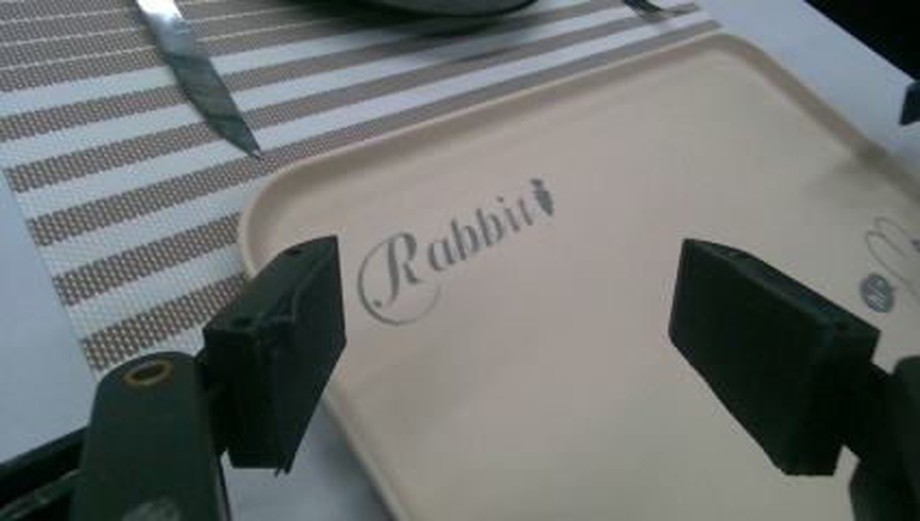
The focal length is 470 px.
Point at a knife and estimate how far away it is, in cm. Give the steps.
Position in the image: (183, 48)
Endpoints: (183, 88), (214, 69)
Apparent size = √((214 − 183)² + (88 − 69)²) = 36 px
True size ≈ 1.5 cm
Distance from the camera = focal length × true size ÷ apparent size = 470 × 1.5 ÷ 36 = 19.6 cm
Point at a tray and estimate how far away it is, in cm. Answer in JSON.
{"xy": [521, 404], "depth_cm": 15.7}
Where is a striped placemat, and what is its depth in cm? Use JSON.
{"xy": [133, 185], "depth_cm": 16.0}
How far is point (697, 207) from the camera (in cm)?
23.9
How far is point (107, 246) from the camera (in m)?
0.147
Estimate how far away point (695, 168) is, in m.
0.257
